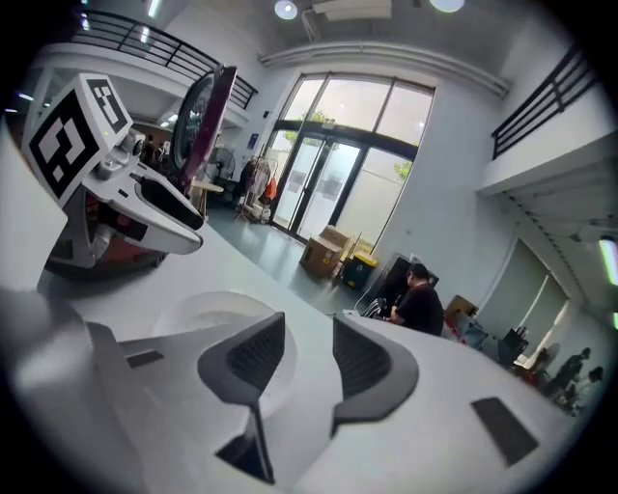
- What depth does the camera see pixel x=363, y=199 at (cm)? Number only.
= 261.6
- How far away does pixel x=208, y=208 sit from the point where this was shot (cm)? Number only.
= 312.8
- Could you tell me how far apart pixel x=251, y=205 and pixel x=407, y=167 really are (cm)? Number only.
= 360.1
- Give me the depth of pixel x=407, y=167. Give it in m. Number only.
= 2.193
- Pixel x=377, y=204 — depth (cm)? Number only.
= 251.1
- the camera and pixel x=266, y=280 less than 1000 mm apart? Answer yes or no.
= Yes
